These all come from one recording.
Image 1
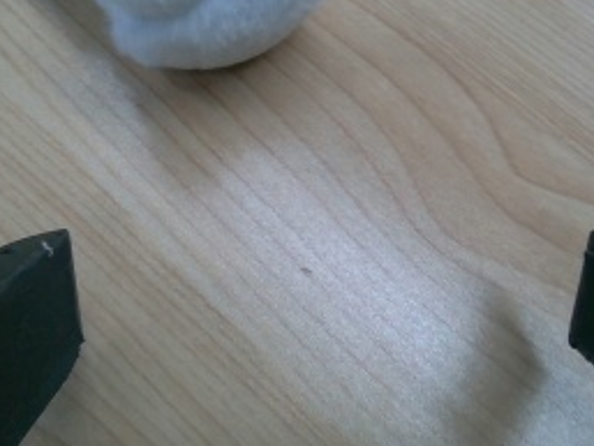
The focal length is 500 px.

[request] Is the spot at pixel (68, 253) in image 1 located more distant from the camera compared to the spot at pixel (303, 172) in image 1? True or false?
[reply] False
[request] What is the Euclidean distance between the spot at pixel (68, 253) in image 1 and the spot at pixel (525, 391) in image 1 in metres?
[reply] 0.093
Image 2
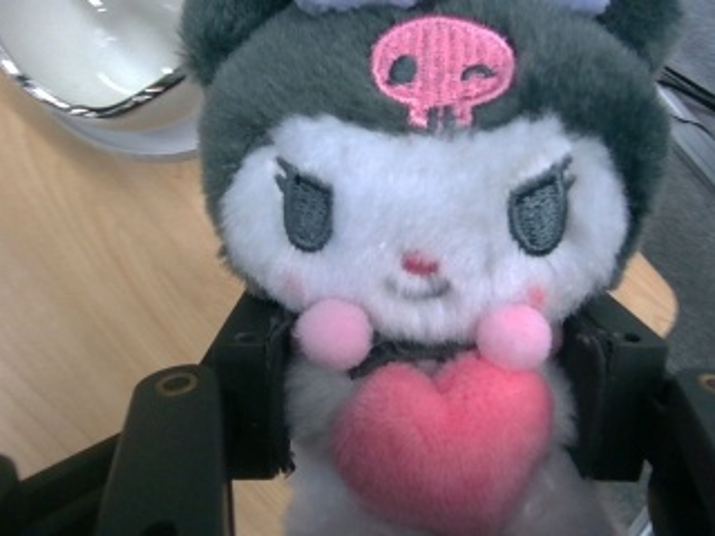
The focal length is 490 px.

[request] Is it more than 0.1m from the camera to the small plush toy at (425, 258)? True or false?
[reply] False
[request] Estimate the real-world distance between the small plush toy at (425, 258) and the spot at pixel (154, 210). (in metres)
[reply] 0.289
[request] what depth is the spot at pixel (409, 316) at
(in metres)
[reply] 0.073
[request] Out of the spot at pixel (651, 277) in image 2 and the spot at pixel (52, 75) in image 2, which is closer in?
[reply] spot at pixel (52, 75) in image 2
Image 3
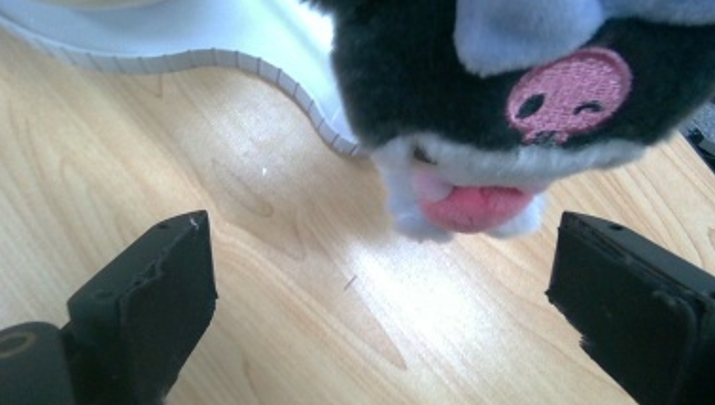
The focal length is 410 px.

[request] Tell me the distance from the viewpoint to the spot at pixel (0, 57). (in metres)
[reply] 0.173
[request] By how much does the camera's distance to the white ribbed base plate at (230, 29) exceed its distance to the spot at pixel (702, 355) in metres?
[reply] 0.123
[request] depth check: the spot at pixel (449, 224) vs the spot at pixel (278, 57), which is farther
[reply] spot at pixel (278, 57)
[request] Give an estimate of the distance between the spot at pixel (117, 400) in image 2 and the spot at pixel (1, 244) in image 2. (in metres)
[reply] 0.120
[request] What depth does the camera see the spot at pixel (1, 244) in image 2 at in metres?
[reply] 0.304
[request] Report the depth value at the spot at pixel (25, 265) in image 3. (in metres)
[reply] 0.165
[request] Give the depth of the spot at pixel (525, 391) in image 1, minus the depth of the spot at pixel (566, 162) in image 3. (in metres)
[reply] 0.023
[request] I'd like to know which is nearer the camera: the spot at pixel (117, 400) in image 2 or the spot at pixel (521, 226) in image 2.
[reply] spot at pixel (521, 226) in image 2
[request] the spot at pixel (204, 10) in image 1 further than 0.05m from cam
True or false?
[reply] True
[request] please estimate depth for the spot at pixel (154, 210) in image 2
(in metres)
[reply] 0.319
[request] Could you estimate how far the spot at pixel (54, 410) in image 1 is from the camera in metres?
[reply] 0.098
